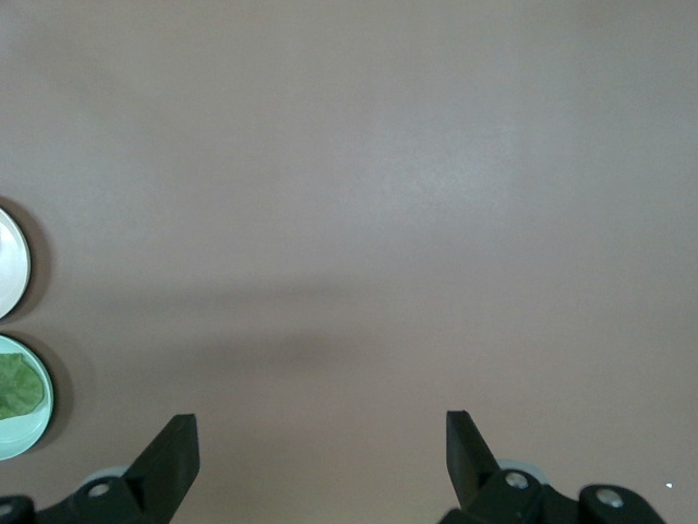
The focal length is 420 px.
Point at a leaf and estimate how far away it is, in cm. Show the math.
Location: (20, 382)
Opposite edges: (21, 356), (21, 414)
Size in pixels = 414 − 356 = 58 px
Physical size ≈ 9.1 cm
Depth = focal length × physical size / size in pixels = 420 × 9.1 / 58 = 65.9 cm
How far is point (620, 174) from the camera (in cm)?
58.0
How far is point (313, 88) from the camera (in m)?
0.583
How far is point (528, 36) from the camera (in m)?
0.566
